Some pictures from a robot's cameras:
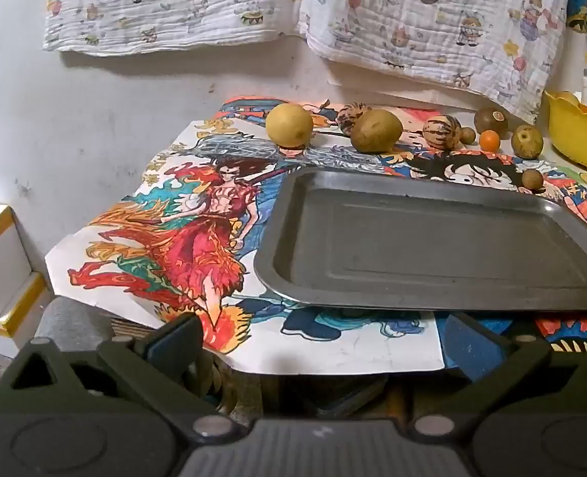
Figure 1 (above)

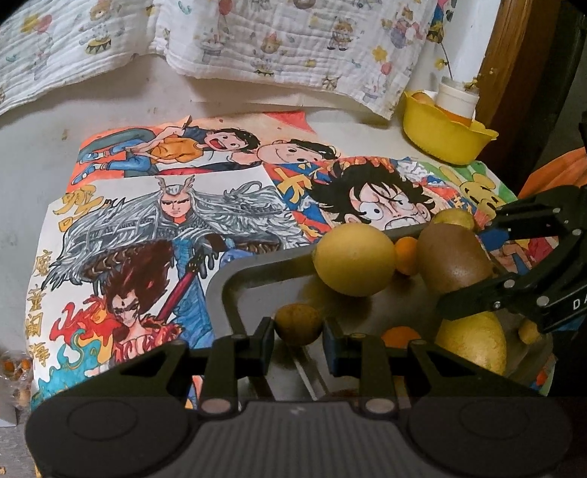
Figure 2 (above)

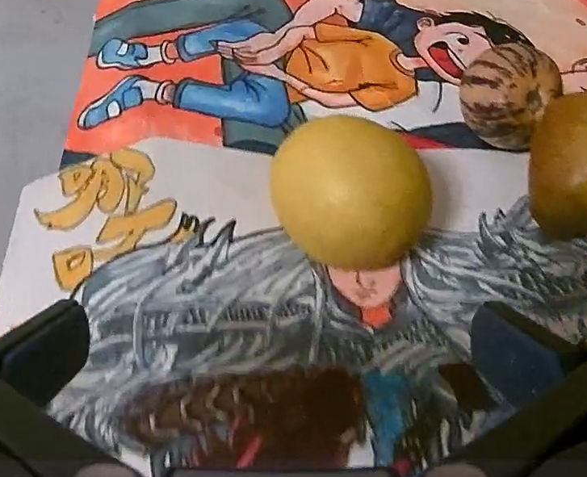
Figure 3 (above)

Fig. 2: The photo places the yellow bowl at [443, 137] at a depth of 43.7 cm.
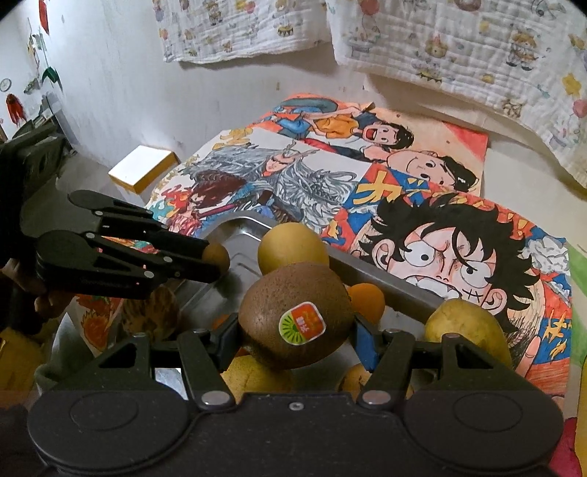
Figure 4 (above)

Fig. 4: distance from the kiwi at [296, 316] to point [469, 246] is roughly 20.6 cm
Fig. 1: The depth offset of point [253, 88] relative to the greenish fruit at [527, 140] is 16.2 cm.
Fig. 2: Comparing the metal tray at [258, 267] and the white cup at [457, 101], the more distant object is the white cup.
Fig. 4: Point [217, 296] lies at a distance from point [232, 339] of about 13.4 cm.
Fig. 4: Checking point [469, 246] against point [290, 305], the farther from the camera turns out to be point [469, 246].
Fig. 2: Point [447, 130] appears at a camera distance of 41.9 cm.
